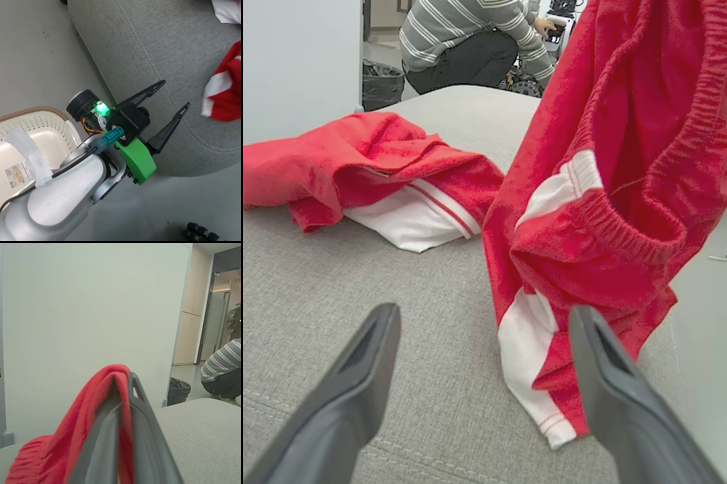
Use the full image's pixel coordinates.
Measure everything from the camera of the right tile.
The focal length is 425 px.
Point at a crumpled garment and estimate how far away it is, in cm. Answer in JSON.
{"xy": [356, 166], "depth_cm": 28.9}
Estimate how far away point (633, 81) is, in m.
0.21
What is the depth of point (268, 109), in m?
0.85
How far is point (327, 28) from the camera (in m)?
0.95
